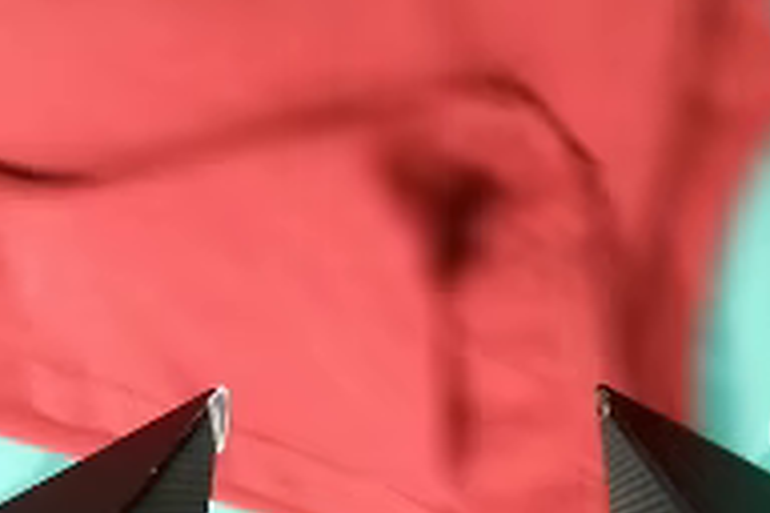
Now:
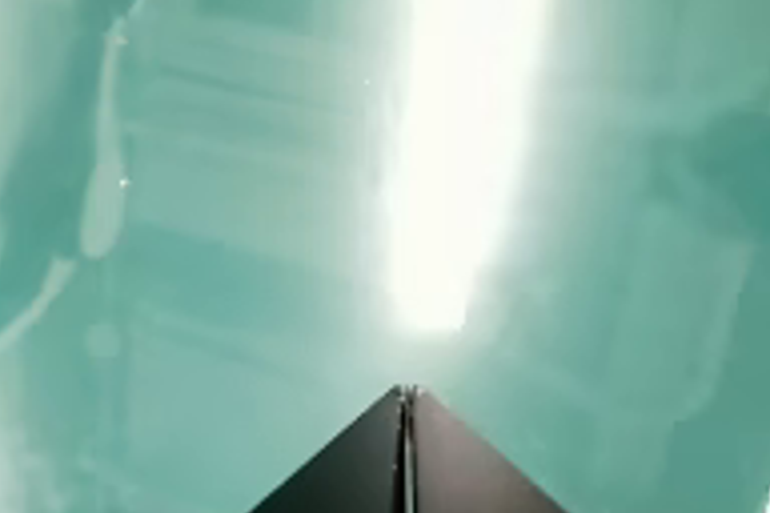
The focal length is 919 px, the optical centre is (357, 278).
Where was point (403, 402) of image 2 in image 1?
on the gripper
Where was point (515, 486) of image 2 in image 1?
on the gripper
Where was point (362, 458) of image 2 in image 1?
on the gripper
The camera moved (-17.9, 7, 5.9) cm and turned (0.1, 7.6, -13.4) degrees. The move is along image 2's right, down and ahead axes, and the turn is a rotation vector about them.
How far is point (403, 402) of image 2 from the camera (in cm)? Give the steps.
Same point in image 1: it moves with the camera, so can't triangulate
Estimated depth ≈ 16.1 cm
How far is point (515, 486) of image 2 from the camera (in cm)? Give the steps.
Same point in image 1: it moves with the camera, so can't triangulate
Estimated depth ≈ 12.5 cm
